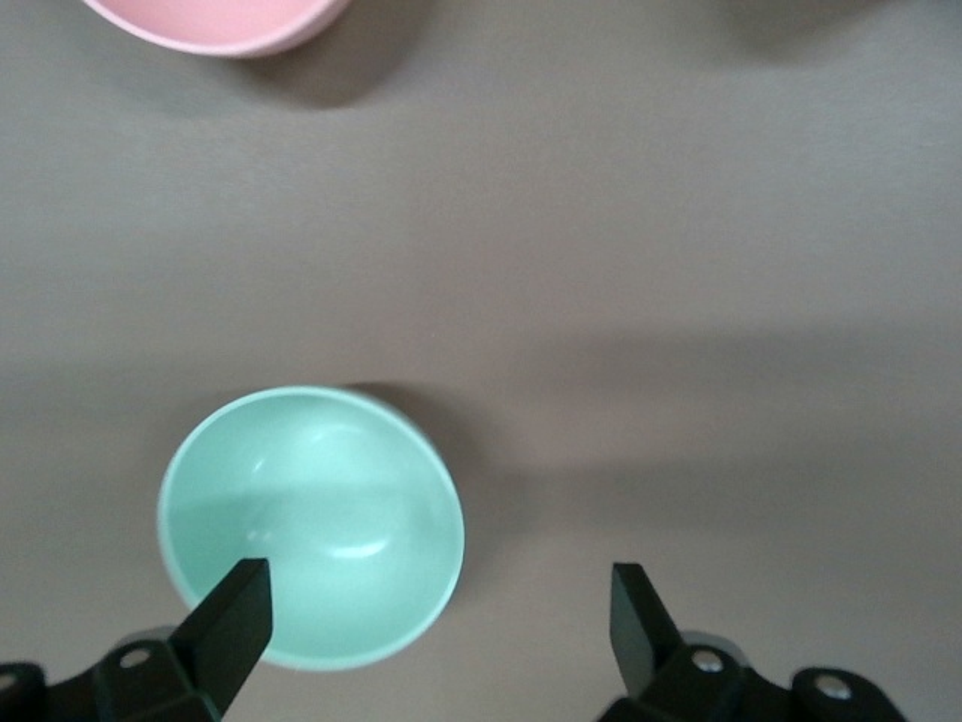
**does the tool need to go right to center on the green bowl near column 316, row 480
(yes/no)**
no

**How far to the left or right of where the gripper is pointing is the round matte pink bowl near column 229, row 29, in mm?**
left 96 mm

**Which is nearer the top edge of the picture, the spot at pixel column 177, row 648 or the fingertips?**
the fingertips

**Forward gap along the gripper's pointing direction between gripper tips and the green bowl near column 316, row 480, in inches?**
5.3 in

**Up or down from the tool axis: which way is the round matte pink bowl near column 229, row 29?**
up

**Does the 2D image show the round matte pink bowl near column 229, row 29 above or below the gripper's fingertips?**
above

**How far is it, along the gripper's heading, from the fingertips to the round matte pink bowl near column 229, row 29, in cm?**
10.4 cm

